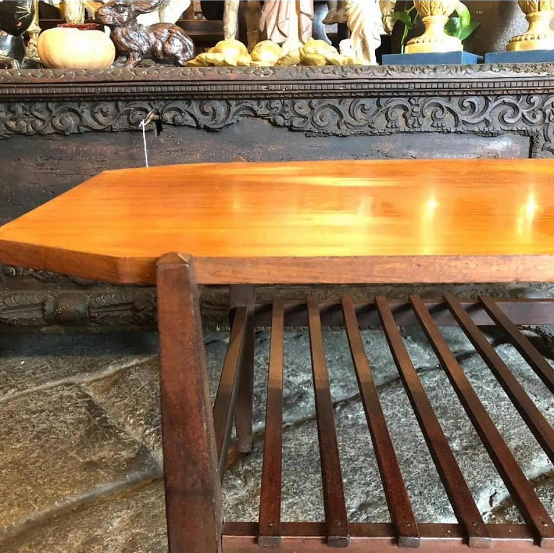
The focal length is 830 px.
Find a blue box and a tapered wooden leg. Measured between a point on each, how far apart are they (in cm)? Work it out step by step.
Blue box: pixel (431, 59), depth ≈ 129.2 cm
Tapered wooden leg: pixel (247, 368), depth ≈ 103.7 cm
Offset across the image ≈ 53.1 cm
Depth offset = 129.2 − 103.7 = 25.5 cm
Straight-line distance = √(offset across the image² + depth offset²) = √(53.1² + 25.5²) = 58.9 cm
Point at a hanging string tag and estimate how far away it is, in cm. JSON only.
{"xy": [144, 131], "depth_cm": 132.8}
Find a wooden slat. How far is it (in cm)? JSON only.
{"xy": [435, 435], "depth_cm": 82.8}
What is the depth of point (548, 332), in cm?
137.4
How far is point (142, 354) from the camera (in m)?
1.428
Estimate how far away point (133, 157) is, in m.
1.343
